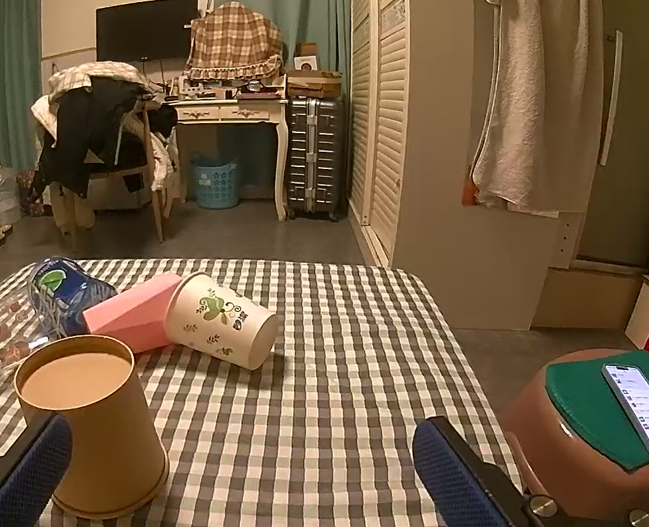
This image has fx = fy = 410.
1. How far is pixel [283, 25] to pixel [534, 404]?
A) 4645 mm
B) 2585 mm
B)
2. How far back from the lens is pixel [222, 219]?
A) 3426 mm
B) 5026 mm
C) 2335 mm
C)
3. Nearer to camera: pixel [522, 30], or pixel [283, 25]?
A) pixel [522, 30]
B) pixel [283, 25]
A)
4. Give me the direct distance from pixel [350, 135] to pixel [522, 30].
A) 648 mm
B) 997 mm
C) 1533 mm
C)
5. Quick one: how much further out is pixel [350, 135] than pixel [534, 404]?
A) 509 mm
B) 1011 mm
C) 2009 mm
C)
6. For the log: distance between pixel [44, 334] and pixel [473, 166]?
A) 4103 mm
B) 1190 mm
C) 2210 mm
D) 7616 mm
B)
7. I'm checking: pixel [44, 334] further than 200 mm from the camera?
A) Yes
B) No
A)
